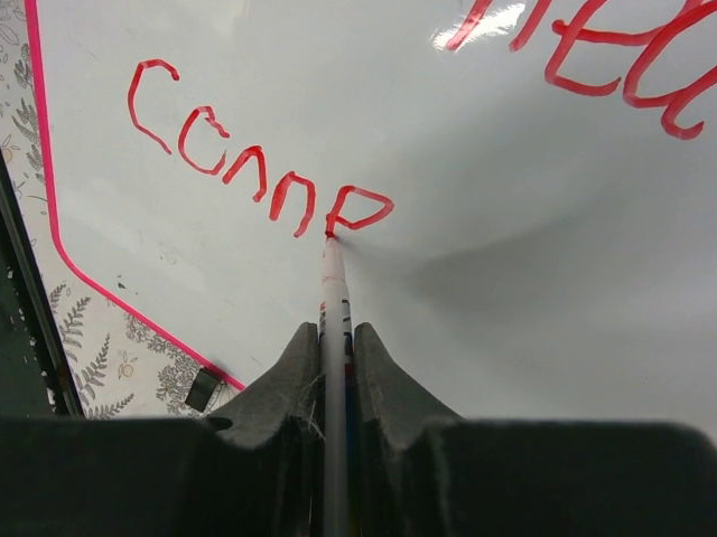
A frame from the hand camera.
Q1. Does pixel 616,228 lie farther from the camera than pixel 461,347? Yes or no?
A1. no

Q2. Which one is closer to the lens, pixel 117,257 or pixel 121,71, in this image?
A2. pixel 121,71

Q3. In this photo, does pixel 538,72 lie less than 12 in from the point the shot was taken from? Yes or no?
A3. yes

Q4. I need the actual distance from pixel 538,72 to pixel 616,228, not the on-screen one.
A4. 2.1 in

